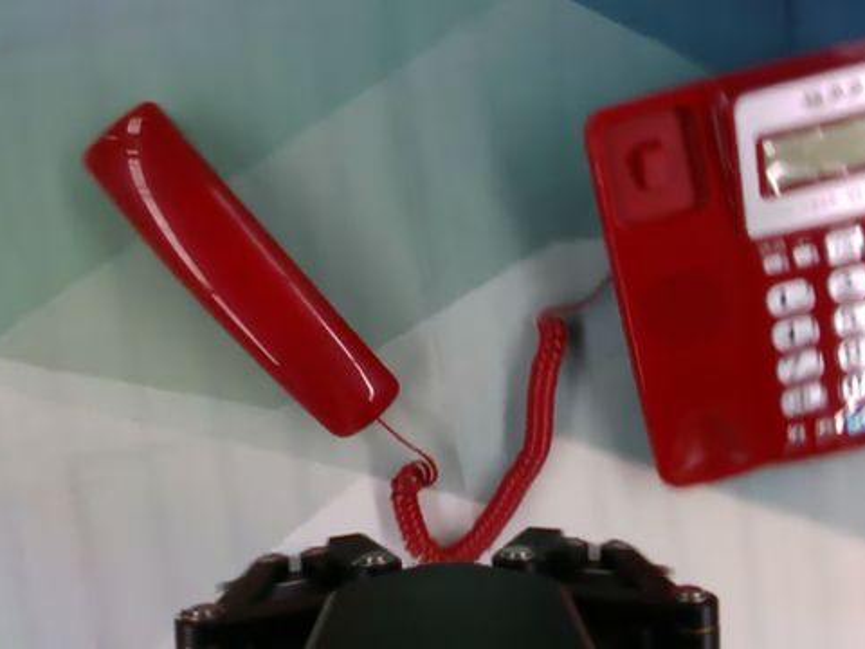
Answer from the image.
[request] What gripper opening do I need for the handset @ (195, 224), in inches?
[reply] Around 1.9 inches.
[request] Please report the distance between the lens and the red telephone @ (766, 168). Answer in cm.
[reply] Around 38.0 centimetres.
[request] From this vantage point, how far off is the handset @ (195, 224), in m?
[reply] Around 0.402 metres.
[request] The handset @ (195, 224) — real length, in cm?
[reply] Around 19.4 centimetres.
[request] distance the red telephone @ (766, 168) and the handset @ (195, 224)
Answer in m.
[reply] Around 0.275 metres.
